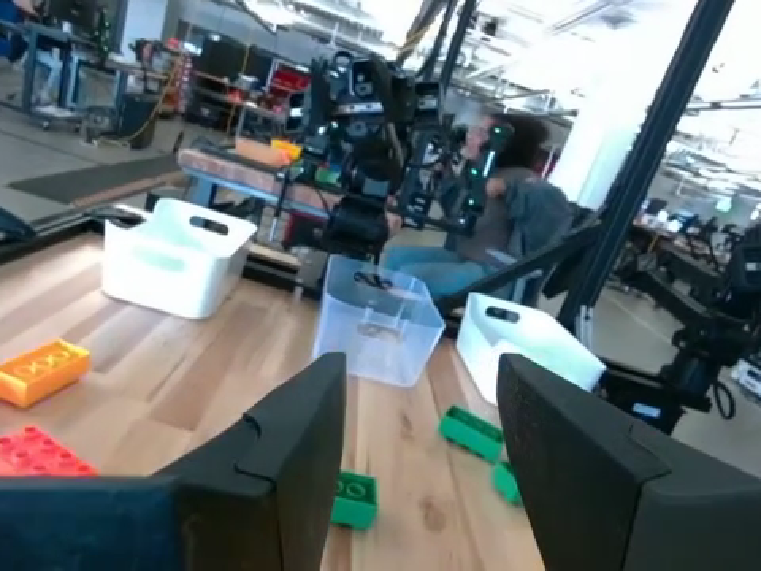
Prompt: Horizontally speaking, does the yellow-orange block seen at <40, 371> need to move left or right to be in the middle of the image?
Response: right

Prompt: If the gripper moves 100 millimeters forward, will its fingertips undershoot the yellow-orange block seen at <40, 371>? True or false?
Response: true

